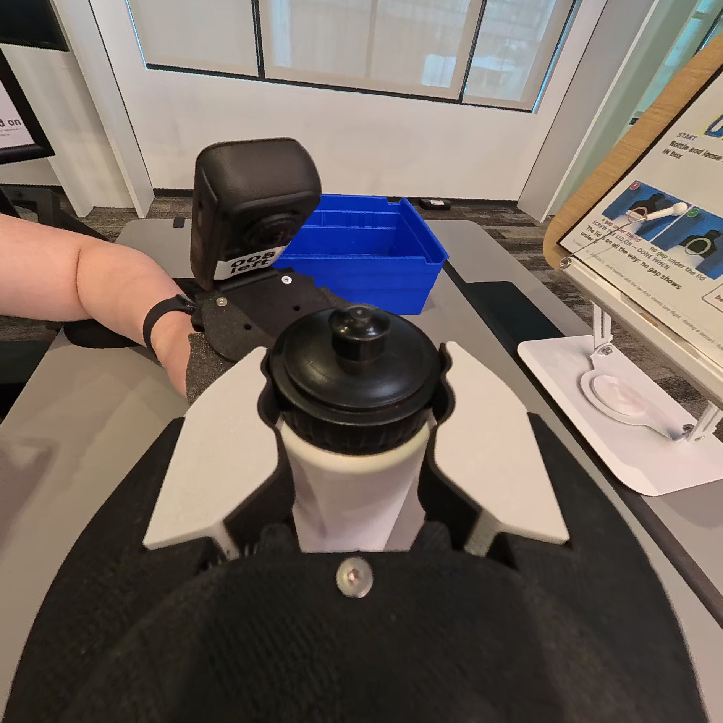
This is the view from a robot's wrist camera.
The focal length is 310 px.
<question>What distance is the point at (366,96) from the camera at in cm? Reply in plain English.</question>
<answer>230.0 centimetres.</answer>
<question>What distance is the point at (560,162) from the camera at in cm? Reply in plain English.</question>
<answer>269.7 centimetres.</answer>
<question>What distance is the point at (227,344) from the camera at in cm? Reply in plain English.</question>
<answer>16.0 centimetres.</answer>
